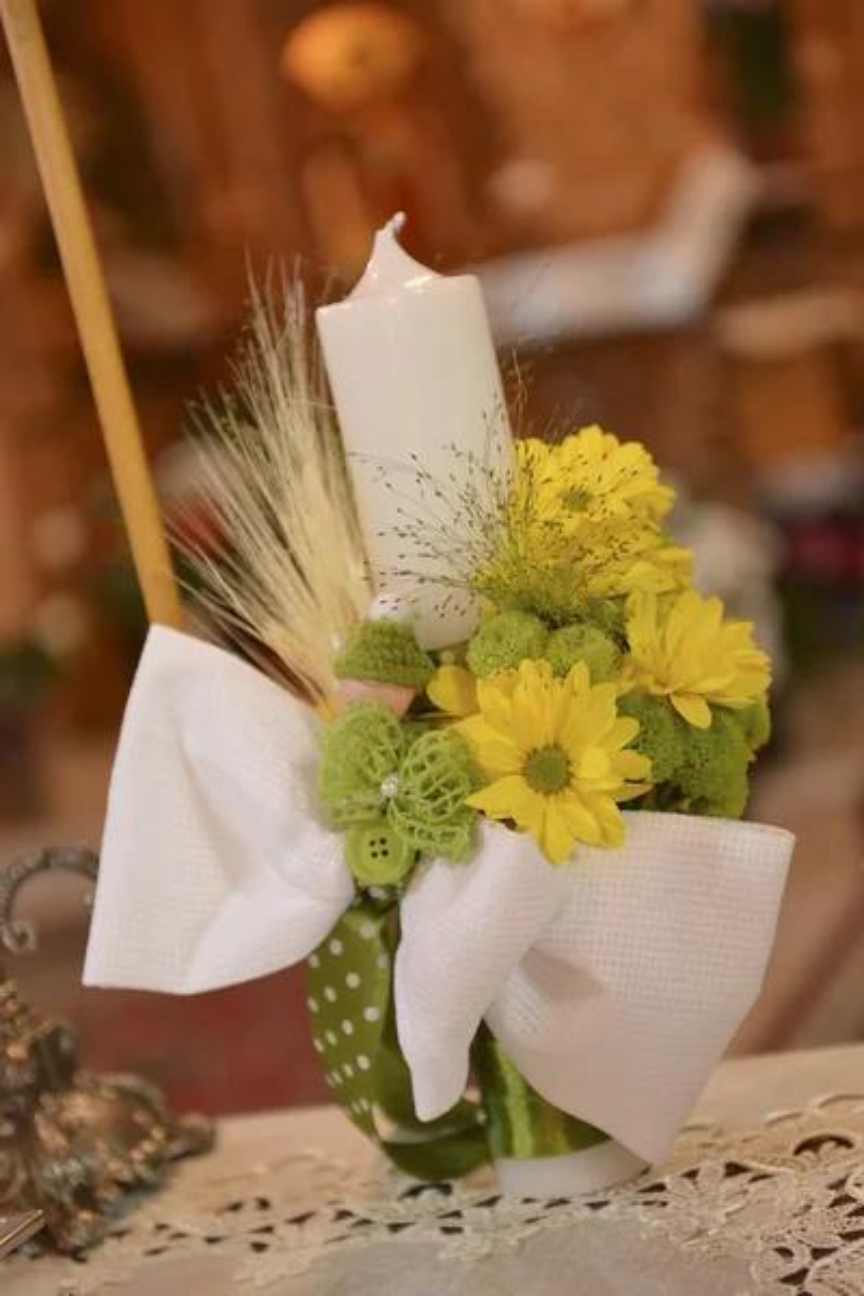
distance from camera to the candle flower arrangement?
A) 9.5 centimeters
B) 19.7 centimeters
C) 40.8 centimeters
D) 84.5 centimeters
D
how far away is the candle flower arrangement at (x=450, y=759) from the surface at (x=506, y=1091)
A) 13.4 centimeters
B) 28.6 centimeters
A
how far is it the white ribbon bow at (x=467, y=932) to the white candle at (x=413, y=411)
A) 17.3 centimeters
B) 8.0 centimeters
A
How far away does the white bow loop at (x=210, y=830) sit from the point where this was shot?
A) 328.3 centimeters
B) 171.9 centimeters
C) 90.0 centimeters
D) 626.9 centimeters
C
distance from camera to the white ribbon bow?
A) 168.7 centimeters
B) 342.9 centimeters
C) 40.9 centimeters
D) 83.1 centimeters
D
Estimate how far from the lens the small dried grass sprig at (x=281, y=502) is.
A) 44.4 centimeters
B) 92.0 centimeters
B
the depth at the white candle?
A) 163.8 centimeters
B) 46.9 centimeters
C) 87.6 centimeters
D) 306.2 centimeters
C
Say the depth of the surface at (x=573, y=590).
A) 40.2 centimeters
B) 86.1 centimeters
B
